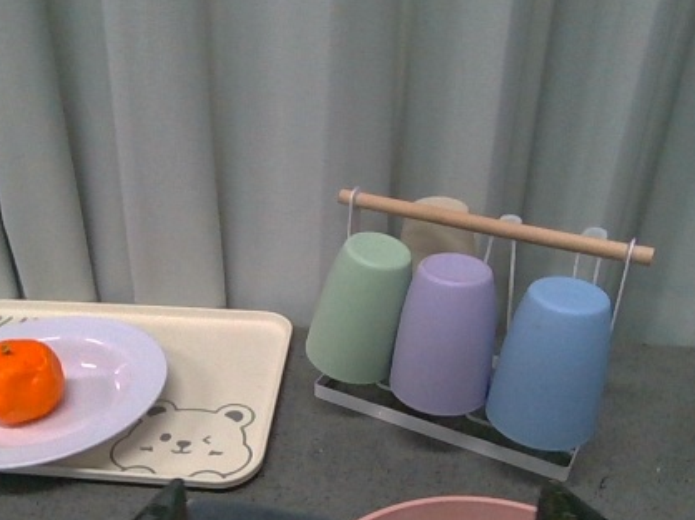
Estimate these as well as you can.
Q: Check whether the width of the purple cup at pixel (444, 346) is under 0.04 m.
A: No.
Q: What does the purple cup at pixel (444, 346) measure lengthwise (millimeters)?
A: 122 mm.
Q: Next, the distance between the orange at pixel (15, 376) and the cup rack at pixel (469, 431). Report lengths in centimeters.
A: 37.5 cm.
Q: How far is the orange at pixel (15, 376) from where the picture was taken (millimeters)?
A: 544 mm.
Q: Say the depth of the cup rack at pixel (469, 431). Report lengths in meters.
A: 0.539 m.
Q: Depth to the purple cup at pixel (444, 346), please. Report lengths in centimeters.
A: 47.5 cm.
